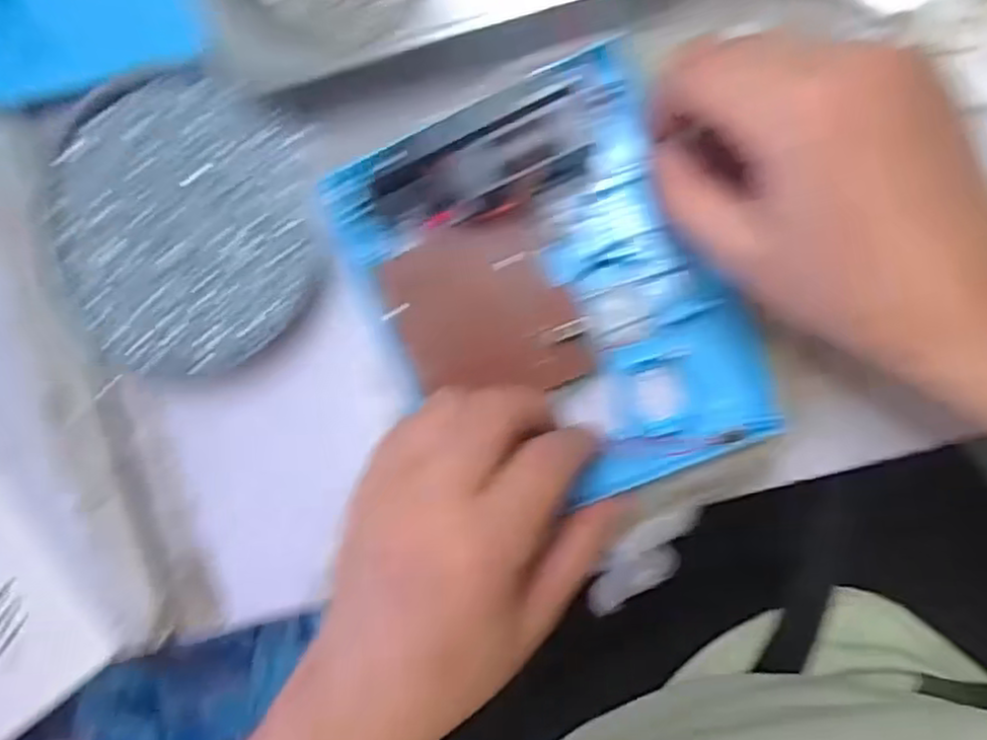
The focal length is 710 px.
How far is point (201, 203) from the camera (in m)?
0.319
